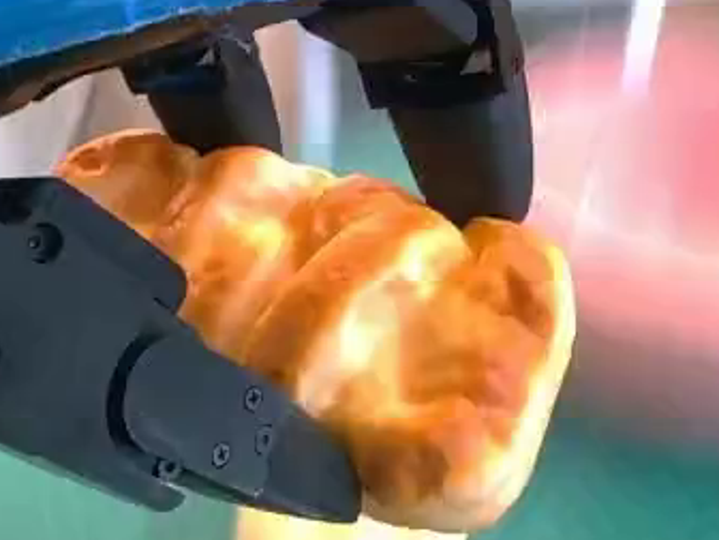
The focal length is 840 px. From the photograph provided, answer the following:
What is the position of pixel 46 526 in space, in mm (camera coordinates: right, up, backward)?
(-110, -90, -301)

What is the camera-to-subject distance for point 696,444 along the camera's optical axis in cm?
32.1

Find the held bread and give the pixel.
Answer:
(414,358)

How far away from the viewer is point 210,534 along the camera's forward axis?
297 millimetres

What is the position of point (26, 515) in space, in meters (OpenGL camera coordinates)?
(-0.119, -0.087, -0.306)

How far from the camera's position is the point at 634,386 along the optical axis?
1.046ft

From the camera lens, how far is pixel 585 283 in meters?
0.287

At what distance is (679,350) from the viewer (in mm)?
284

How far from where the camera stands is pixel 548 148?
0.369 meters

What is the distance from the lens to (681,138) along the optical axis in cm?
37.6

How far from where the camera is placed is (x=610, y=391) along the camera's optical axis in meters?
0.341
